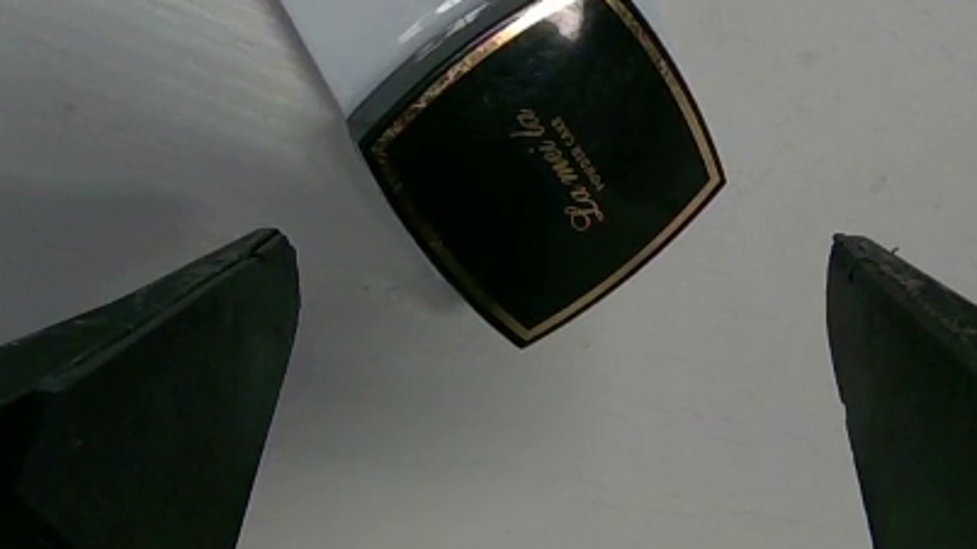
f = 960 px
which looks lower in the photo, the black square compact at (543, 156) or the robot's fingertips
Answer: the robot's fingertips
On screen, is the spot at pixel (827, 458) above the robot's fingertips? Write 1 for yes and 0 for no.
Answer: 0
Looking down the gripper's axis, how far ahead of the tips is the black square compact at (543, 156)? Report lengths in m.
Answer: approximately 0.043m
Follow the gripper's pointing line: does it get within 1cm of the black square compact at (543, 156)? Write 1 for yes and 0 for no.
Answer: 0
